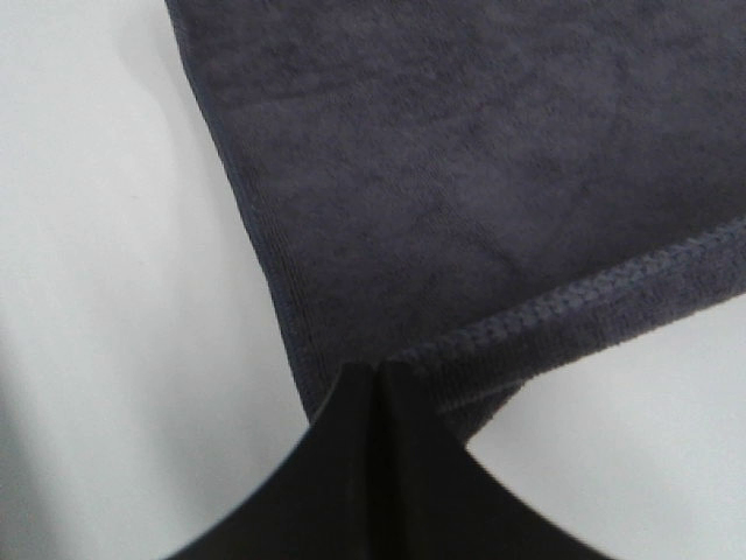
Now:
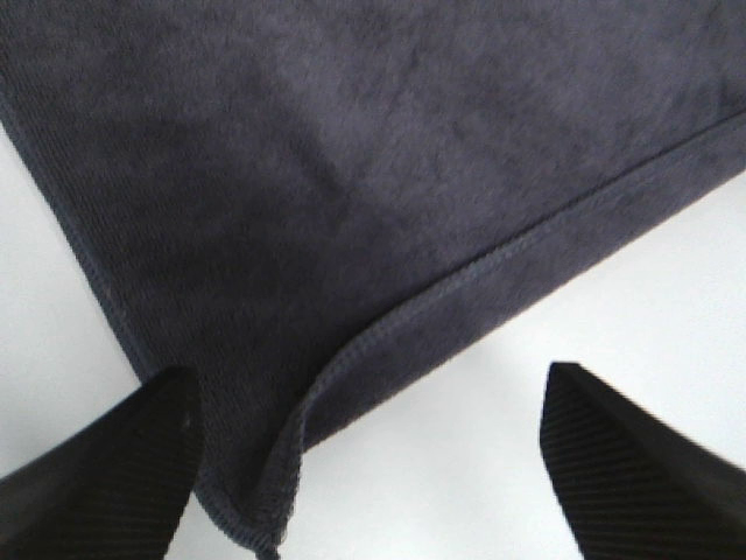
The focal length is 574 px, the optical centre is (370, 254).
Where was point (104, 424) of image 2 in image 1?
on the gripper
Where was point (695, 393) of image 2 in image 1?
out of view
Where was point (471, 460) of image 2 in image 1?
out of view
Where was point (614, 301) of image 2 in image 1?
out of view
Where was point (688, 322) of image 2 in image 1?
out of view
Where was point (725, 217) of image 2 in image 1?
out of view
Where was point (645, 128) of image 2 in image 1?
out of view
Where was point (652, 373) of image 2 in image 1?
out of view
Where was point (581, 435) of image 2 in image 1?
on the gripper
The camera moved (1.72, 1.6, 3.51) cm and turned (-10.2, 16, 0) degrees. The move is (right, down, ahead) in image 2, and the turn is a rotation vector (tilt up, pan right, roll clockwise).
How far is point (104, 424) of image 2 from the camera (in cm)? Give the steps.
Same point in image 1: it moves with the camera, so can't triangulate
Depth by eye ≈ 9.2 cm
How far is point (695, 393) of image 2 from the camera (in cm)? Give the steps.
Same point in image 1: out of view, so can't triangulate
Depth by eye ≈ 20.8 cm
